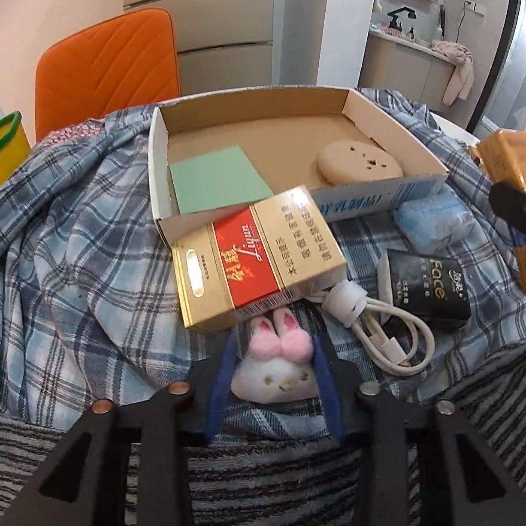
Is the claim 'the pink bunny plush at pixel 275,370 is nearer the camera than the round beige disc' true?
Yes.
Scanning the photo from top to bottom, which of the round beige disc or the pink bunny plush would you reach first?
The round beige disc.
If the true camera distance of the round beige disc were mistakenly recorded as the distance of the pink bunny plush, would the recorded value for the pink bunny plush be too high or too low?
Too high.
When grasped by the same hand, would the cardboard box at pixel 275,252 stick out less far from the fingers than the pink bunny plush?
No.
